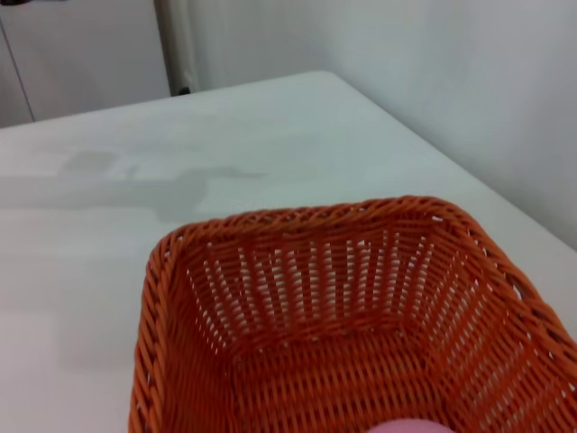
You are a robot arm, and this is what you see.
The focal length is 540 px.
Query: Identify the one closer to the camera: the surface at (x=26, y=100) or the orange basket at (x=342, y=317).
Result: the orange basket at (x=342, y=317)
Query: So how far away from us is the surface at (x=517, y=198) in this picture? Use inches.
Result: 22.2 inches
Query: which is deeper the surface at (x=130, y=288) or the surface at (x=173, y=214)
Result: the surface at (x=173, y=214)
